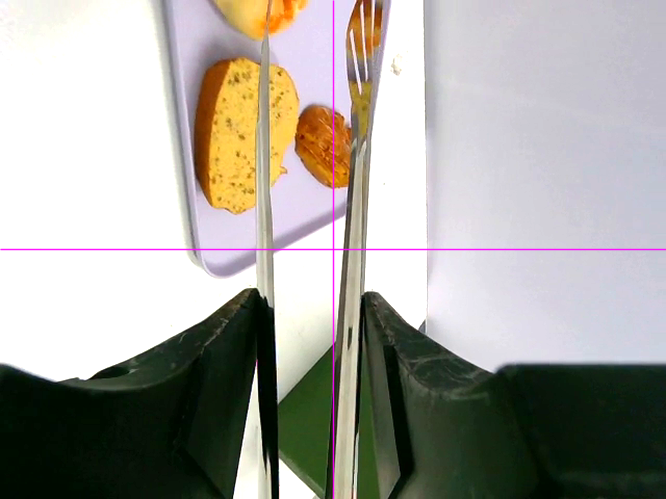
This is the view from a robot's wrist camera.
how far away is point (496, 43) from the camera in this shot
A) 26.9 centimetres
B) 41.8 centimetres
B
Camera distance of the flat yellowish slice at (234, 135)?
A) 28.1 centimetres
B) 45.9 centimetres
A
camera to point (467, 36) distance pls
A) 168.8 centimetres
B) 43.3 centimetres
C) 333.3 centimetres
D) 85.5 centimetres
B
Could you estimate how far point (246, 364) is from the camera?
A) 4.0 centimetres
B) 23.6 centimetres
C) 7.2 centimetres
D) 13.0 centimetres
D
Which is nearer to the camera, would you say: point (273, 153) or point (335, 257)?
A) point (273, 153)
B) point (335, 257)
A
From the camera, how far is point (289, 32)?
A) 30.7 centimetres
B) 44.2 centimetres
A
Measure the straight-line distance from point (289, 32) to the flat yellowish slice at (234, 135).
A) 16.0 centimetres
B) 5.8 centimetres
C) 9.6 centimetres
C
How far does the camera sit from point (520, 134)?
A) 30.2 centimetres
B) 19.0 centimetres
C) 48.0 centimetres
C
